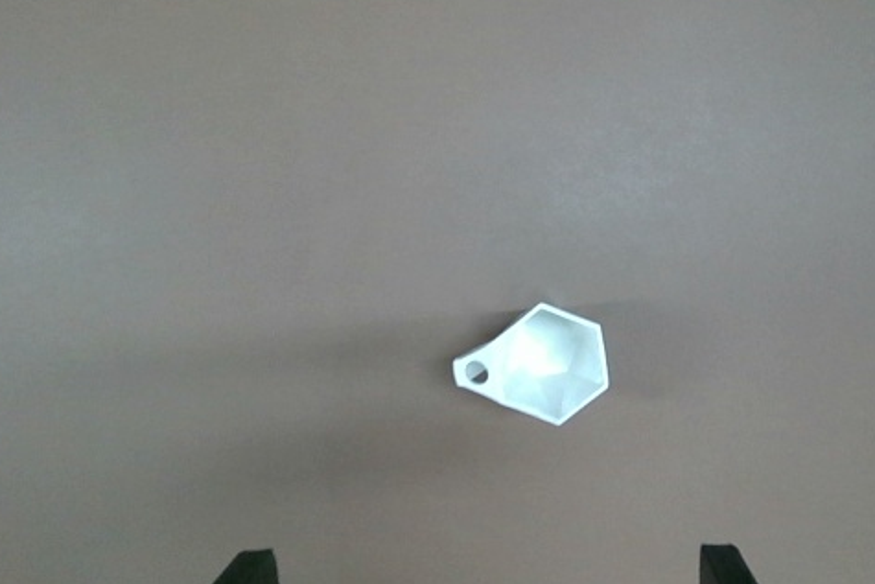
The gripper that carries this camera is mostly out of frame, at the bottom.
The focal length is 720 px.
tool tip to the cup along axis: 0.43 m
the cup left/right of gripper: right
